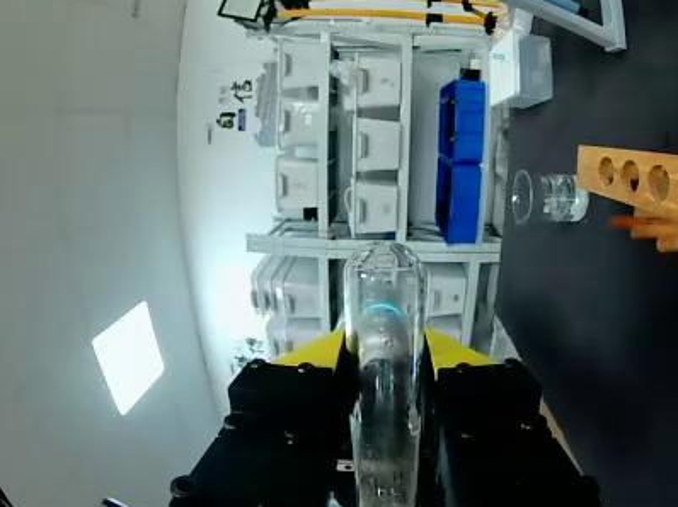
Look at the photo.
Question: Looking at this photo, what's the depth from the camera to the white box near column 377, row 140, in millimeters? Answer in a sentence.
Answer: The z-distance from the camera to the white box near column 377, row 140 is 1740 millimeters.

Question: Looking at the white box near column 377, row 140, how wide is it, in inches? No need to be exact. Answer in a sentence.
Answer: The estimated width of the white box near column 377, row 140 is 9 inches.

